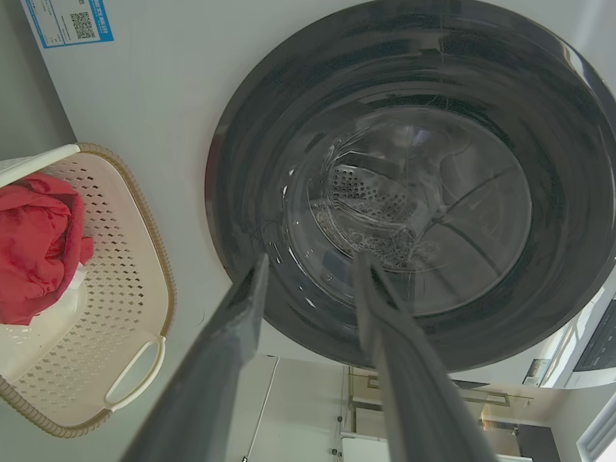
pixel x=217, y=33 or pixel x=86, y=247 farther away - Pixel x=86, y=247
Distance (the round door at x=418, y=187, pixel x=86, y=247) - 17.9 inches
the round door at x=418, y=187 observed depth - 17.0 inches
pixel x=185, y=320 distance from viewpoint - 25.0 inches
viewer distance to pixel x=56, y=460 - 19.3 inches
